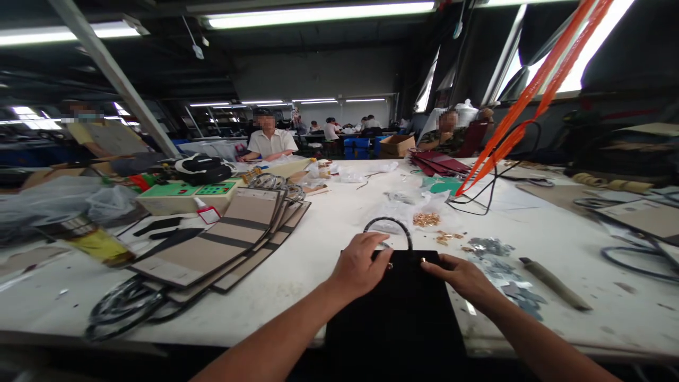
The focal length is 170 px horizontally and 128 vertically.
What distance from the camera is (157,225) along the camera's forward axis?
0.683m

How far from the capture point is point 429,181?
0.876 meters

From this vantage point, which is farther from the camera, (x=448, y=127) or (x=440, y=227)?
(x=448, y=127)

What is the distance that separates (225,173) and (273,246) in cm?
56.5

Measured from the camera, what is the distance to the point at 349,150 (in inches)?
145.83

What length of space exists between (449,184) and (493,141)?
1.192 feet

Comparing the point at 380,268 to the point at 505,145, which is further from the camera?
the point at 505,145

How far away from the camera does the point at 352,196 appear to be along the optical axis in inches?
35.65

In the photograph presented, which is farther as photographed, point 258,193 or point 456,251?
point 258,193

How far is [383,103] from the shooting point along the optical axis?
18.830 feet

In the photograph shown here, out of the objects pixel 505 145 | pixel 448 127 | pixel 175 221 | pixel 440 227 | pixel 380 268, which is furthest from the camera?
pixel 448 127

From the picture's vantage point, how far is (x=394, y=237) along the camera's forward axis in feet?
1.905

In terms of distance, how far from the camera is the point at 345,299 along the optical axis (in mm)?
252

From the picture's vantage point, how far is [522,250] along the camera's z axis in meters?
0.518

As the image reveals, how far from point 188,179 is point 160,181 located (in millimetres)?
176

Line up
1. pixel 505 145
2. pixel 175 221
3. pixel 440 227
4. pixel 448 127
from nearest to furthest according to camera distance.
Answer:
1. pixel 505 145
2. pixel 440 227
3. pixel 175 221
4. pixel 448 127

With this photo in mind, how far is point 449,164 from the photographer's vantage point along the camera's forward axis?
1249 mm

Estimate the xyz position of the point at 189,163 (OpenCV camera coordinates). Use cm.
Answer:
(-66.7, -16.2, 71.1)

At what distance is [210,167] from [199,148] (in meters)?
5.161

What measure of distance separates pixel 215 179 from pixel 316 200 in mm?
492

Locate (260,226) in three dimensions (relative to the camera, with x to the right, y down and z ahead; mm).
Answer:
(-315, 167, 614)

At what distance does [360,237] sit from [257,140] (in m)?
2.191

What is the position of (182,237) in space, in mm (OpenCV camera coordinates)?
(-597, 219, 610)
